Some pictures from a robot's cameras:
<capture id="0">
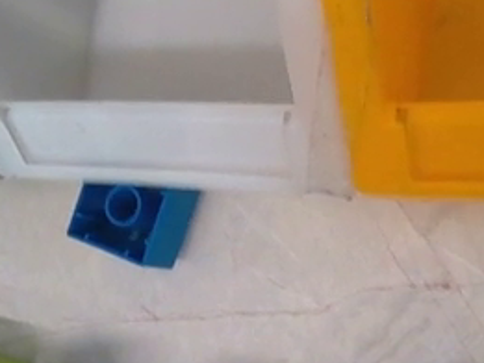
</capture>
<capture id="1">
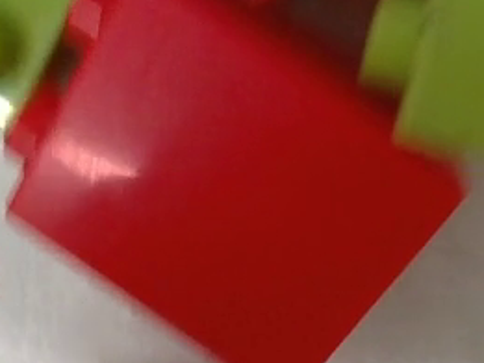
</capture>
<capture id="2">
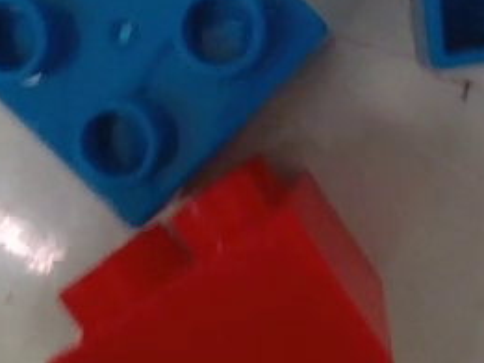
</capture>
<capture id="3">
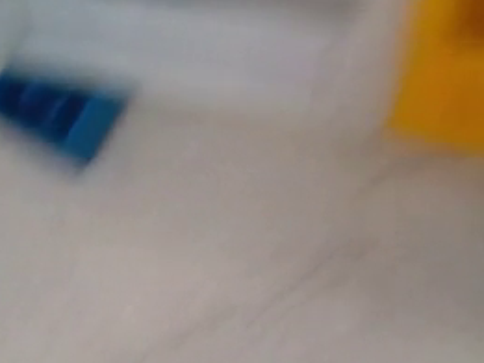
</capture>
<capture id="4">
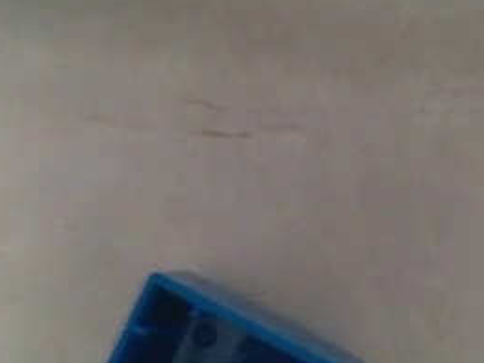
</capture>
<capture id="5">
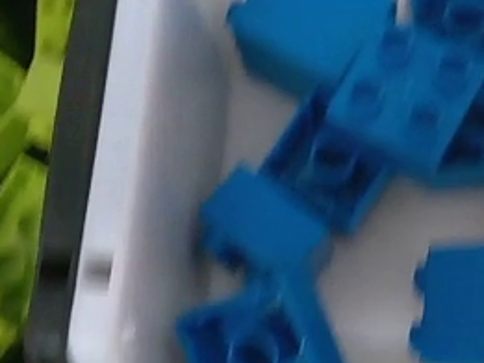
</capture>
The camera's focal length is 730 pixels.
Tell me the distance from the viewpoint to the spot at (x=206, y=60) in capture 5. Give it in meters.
0.212
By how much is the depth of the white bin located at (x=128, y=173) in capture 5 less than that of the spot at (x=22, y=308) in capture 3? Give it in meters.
0.071
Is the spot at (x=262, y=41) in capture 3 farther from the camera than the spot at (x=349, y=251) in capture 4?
yep
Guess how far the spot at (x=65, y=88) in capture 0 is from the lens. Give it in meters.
0.255
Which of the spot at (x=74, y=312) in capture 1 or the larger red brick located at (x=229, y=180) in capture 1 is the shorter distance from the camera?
larger red brick located at (x=229, y=180) in capture 1
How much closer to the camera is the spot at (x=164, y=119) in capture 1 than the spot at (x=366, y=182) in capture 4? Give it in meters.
0.040
